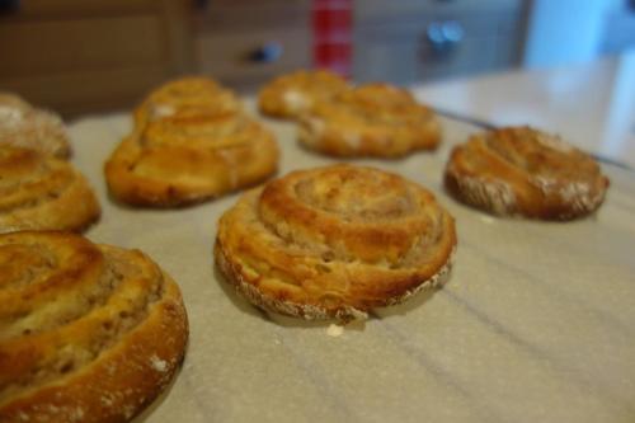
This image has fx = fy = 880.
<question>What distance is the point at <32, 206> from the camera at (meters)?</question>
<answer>0.363</answer>
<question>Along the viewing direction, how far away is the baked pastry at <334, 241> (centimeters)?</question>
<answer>34.5</answer>
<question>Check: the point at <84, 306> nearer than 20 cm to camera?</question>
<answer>no</answer>
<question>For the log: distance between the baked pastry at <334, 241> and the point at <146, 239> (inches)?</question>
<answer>3.3</answer>
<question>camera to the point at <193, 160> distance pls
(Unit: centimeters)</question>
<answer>39.0</answer>
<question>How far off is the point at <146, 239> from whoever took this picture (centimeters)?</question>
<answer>37.3</answer>
